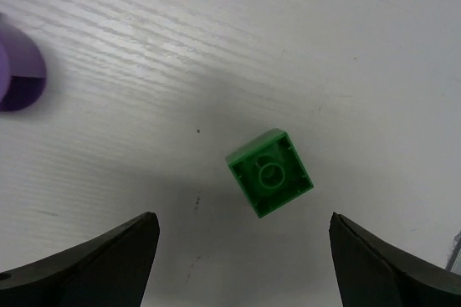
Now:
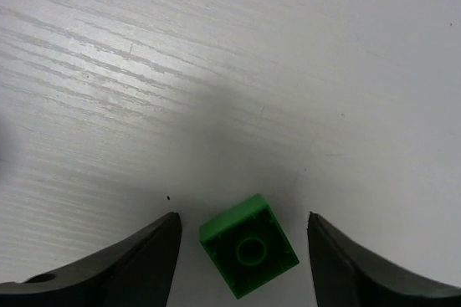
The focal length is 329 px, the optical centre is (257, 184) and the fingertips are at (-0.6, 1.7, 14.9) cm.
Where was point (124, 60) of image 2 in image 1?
[161, 4]
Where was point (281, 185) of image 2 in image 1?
[295, 125]
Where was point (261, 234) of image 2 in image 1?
[280, 161]
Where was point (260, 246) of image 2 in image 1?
[279, 171]
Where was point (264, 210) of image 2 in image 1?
[284, 138]
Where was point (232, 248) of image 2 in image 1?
[255, 172]
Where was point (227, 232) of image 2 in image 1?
[251, 156]
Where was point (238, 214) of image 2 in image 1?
[261, 141]
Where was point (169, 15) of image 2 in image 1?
out of view
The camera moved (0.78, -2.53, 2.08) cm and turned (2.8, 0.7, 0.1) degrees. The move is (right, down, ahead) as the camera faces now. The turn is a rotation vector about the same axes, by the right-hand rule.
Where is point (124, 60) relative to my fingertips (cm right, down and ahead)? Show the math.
Match in image 1: (161, 4)
Lens distortion: small
With the camera's turn undone = (161, 4) rotated by (-2.8, -0.7, -0.1) degrees = (159, 24)
Disparity in y = 24 - 60 = -36 px
Pixels from centre = 24 - 184 = -160 px
Depth = (focal length · move down - pixels from centre · move ahead) / disparity = (329 · (-2.53) - (-160) · 2.08) / (-36) = (-832.37 - (-332.8)) / (-36) = -499.57 / (-36) = 13.9 cm
Right of the camera = (x - centre x) · depth / focal length = (124 - 257) · 13.9 / 329 = -5.6 cm
Down from the camera = (y - centre y) · depth / focal length = (60 - 184) · 13.9 / 329 = -5.2 cm
From the fingertips = (right, down, depth) - fingertips = (-5.6, -5.2, 13.9) - (-0.6, 1.7, 14.9) = (-5.0, -6.9, -1.0) cm
Between the fingers? no
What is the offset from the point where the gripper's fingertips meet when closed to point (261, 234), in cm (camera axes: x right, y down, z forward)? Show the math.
Match in image 1: (280, 161)
Lens distortion: small
With the camera's turn undone = (280, 161) rotated by (-2.8, -0.7, -0.1) degrees = (276, 177)
Disparity in y = 177 - 234 = -57 px
Pixels from centre = 177 - 184 = -7 px
Depth = (focal length · move down - pixels from centre · move ahead) / disparity = (329 · (-2.53) - (-7) · 2.08) / (-57) = (-832.37 - (-14.56)) / (-57) = -817.81 / (-57) = 14.3 cm
Right of the camera = (x - centre x) · depth / focal length = (261 - 257) · 14.3 / 329 = 0.2 cm
Down from the camera = (y - centre y) · depth / focal length = (234 - 184) · 14.3 / 329 = 2.2 cm
From the fingertips = (right, down, depth) - fingertips = (0.2, 2.2, 14.3) - (-0.6, 1.7, 14.9) = (0.8, 0.5, -0.6) cm
Between the fingers? yes
